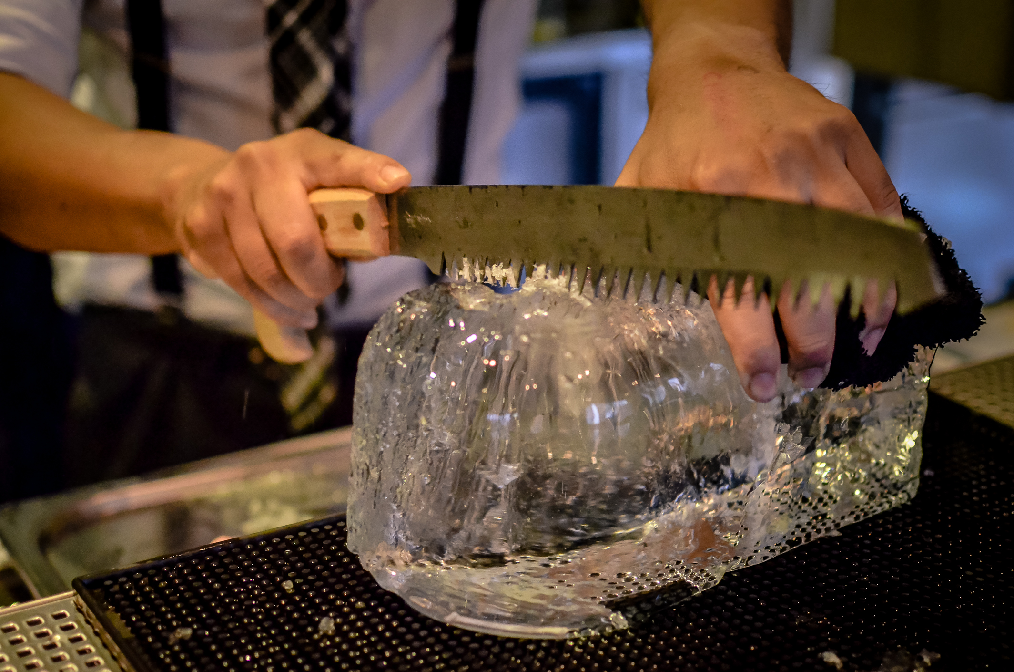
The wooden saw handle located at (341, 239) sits 643 millimetres from the camera.
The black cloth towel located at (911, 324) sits 587 millimetres from the camera.
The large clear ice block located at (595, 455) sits 597 millimetres from the camera.
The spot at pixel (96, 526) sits 744 millimetres from the camera.
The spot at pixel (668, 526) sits 615 millimetres from the camera.
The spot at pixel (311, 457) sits 800 millimetres from the camera.
